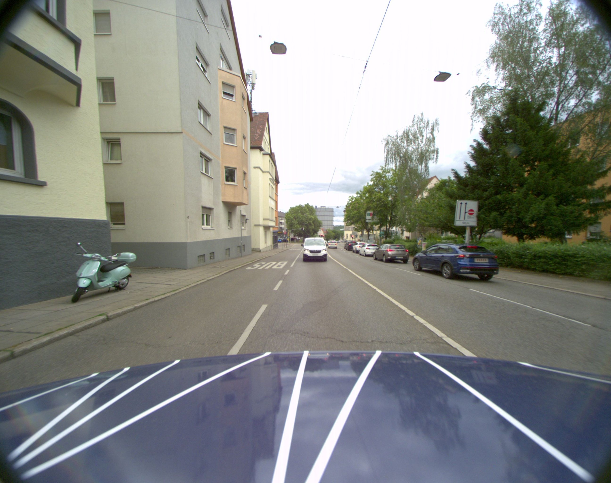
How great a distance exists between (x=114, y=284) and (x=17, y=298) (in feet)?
5.39

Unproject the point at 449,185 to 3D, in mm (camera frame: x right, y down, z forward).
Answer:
(22845, -9284, 34376)

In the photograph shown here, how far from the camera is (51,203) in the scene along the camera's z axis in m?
5.37

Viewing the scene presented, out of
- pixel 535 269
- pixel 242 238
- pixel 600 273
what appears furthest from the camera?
pixel 242 238

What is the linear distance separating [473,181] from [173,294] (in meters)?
17.2

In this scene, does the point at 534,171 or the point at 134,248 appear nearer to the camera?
the point at 134,248

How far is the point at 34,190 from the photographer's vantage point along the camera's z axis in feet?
16.3

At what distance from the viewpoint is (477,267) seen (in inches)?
325

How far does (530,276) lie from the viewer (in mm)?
10286

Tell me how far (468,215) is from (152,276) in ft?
58.5

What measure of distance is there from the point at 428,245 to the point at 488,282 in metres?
10.2

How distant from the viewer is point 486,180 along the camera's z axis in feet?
44.4

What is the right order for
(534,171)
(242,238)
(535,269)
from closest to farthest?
(535,269) < (534,171) < (242,238)

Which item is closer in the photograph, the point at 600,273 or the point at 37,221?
the point at 37,221

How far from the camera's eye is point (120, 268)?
6.26 meters

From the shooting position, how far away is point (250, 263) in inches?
614

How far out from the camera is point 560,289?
7.95 metres

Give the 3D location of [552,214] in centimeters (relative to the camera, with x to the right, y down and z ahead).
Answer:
(1160, -140, 1011)

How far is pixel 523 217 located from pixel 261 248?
2483 cm

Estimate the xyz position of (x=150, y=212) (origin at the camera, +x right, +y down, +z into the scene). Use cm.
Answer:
(-788, -159, 1086)

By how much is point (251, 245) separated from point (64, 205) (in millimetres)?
17723

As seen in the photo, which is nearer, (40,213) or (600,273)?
(40,213)

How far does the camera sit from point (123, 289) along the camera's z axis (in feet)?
21.2
